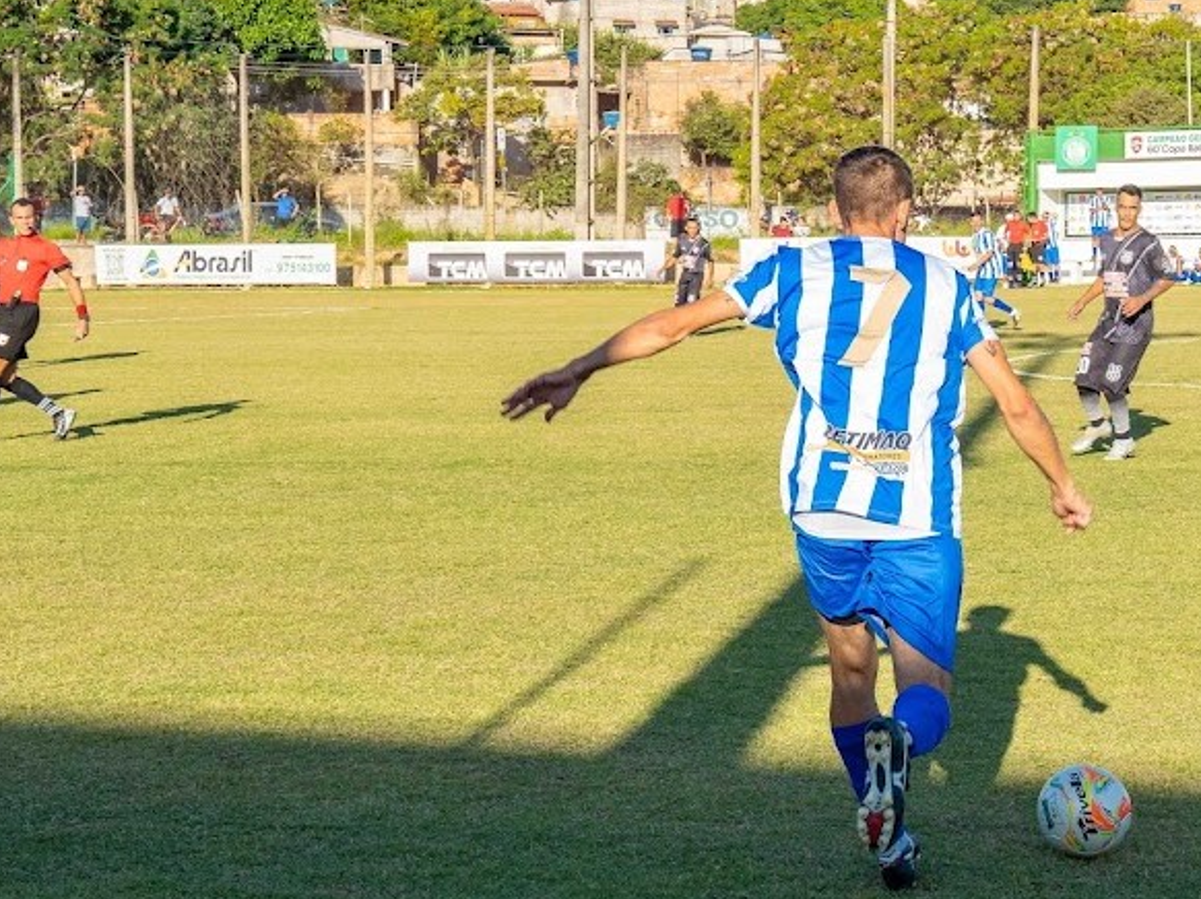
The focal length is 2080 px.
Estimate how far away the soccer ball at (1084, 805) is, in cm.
583.6
